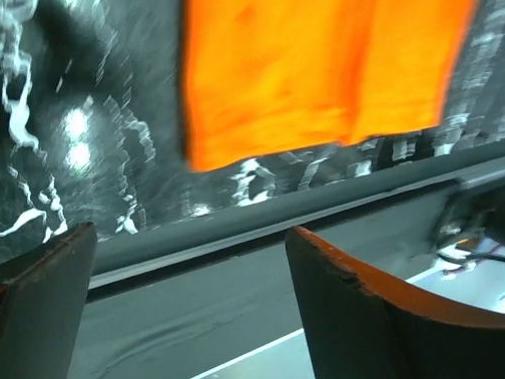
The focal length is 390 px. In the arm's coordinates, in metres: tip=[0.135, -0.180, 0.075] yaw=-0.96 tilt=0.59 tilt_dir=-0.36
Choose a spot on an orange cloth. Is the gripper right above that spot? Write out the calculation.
Orange cloth: at (322, 41)
Going straight down, the gripper lands at: (128, 158)
Offset right in the image ~ 0.110 m
Offset up in the image ~ 0.051 m
Image right, in the arm's axes = (cos(yaw), sin(yaw)) = (cos(-0.96), sin(-0.96)) = (0.574, -0.819)
Image up, in the arm's axes = (-sin(yaw), cos(yaw)) = (0.819, 0.574)
Move = offset right * image right + offset up * image up = 0.110 * (0.574, -0.819) + 0.051 * (0.819, 0.574) = (0.105, -0.061) m
New position = tip + move = (0.135, -0.180) + (0.105, -0.061) = (0.240, -0.241) m
Distance to move = sqrt(0.105**2 + (-0.061)**2) = 0.121 m
Lined up (within 0.02 m)? 0.121 >= 0.02, so no
